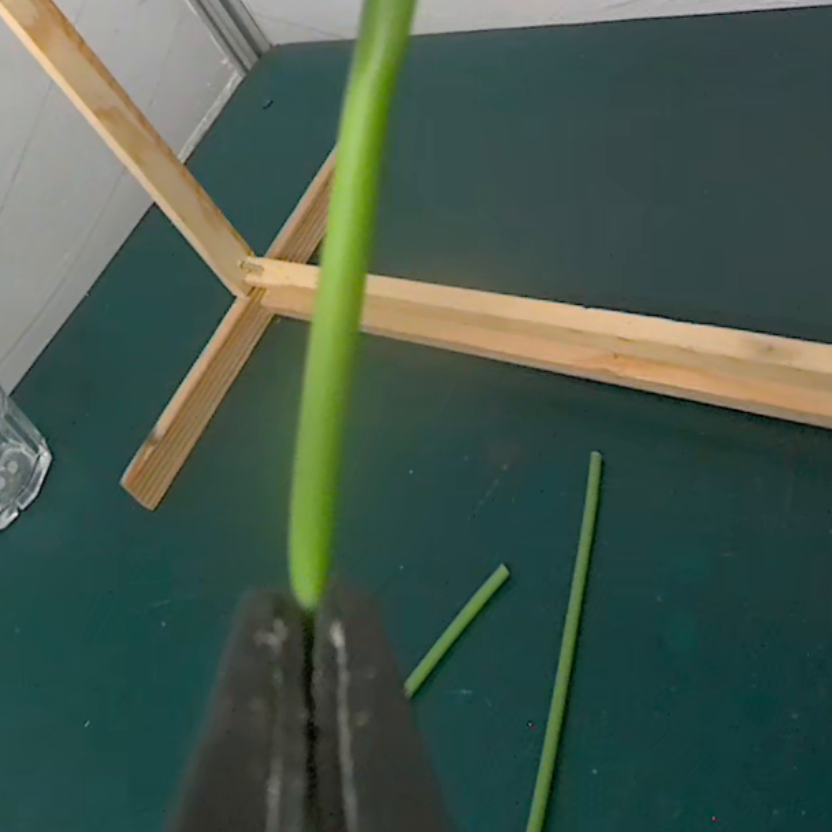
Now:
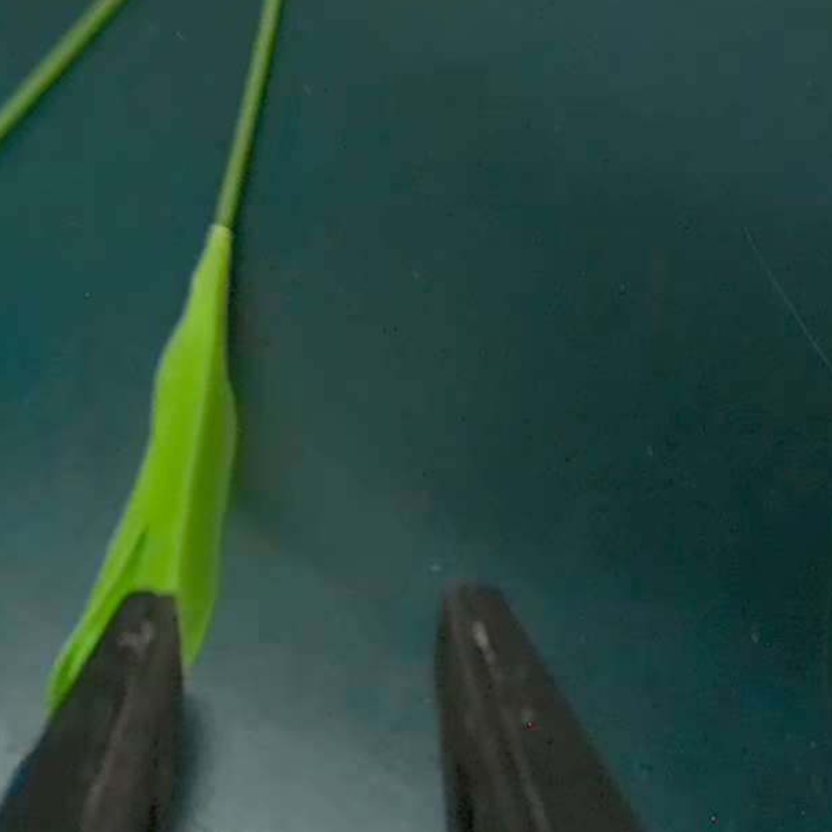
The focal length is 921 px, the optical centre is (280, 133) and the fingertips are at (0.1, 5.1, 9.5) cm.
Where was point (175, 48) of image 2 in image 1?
[485, 714]
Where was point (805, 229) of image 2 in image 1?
out of view
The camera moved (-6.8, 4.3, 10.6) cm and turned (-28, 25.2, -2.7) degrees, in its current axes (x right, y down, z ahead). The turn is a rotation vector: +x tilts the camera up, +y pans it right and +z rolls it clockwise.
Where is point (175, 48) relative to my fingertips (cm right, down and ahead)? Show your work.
Same point in image 1: (485, 714)
Lens distortion: small, but non-square pixels can throw off triangulation
Estimated depth: about 31.8 cm
Right of the camera: about -3.6 cm
Down from the camera: about -2.7 cm
Offset = (right, down, depth) - fingertips = (-3.6, -2.7, 31.8) - (0.1, 5.1, 9.5) = (-3.7, -7.8, 22.3) cm
Between the fingers? no
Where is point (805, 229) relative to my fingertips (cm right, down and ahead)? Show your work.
Same point in image 1: out of view, so can't triangulate
Estimated depth: about 26.2 cm
Right of the camera = (x - centre x) * depth / focal length = (805 - 280) * 26.2 / 921 = 14.9 cm
Down from the camera = (y - centre y) * depth / focal length = (229 - 133) * 26.2 / 921 = 2.7 cm
Offset = (right, down, depth) - fingertips = (14.9, 2.7, 26.2) - (0.1, 5.1, 9.5) = (14.8, -2.4, 16.7) cm
Between the fingers? no
